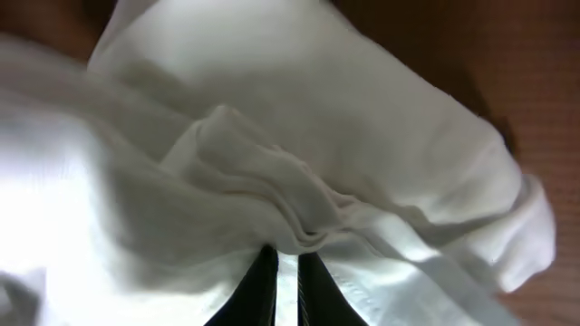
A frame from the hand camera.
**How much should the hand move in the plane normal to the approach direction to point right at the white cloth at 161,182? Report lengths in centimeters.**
left by 4.5, up by 2.1

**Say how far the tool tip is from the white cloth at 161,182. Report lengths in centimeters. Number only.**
5.3

